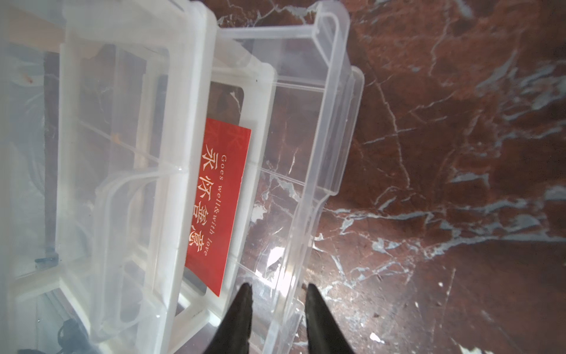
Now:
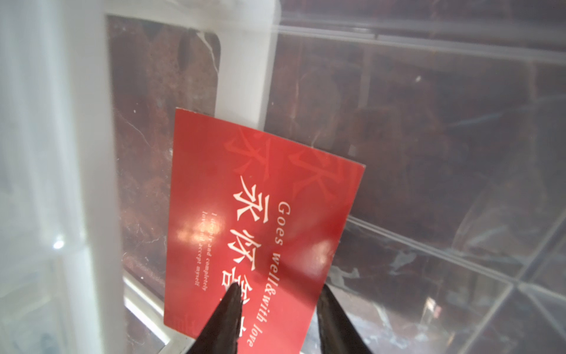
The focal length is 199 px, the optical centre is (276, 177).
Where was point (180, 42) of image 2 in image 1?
[219, 97]
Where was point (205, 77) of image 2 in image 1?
[233, 117]
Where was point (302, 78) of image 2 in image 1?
[288, 118]
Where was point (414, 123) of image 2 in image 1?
[346, 142]
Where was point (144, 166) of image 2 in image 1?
hidden
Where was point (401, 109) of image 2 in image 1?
[339, 135]
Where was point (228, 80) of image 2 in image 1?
[247, 118]
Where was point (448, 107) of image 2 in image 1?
[361, 134]
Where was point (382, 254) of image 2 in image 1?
[336, 222]
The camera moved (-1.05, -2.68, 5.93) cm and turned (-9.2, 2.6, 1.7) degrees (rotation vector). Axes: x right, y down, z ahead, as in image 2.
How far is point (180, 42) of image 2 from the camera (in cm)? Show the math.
Match in image 1: (219, 97)
Lens distortion: small, but non-square pixels can throw off triangulation
Depth ≈ 10.9 cm
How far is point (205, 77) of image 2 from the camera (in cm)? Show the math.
Match in image 1: (233, 117)
Lens distortion: small, but non-square pixels can throw off triangulation
Depth ≈ 10.6 cm
